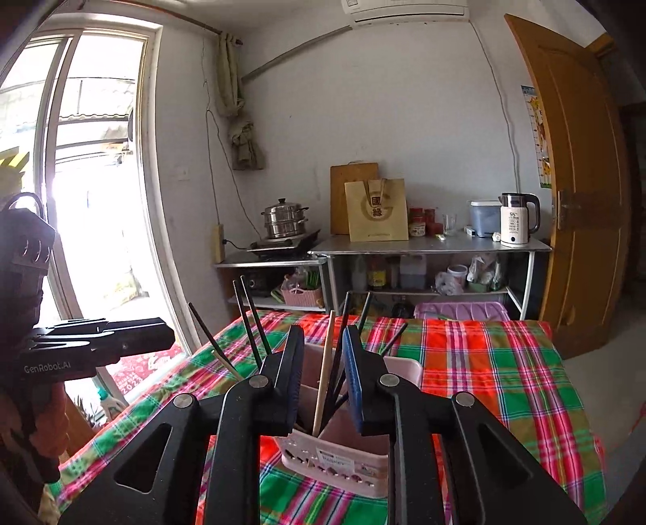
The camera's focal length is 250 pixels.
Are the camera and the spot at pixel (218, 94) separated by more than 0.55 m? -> yes
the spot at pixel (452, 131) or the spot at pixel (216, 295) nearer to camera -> the spot at pixel (452, 131)
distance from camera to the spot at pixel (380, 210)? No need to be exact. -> 1.2 m
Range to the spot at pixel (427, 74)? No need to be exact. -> 1.1 m
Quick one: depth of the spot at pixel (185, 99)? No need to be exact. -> 1.1 m
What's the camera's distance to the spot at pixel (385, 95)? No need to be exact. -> 1.2 m
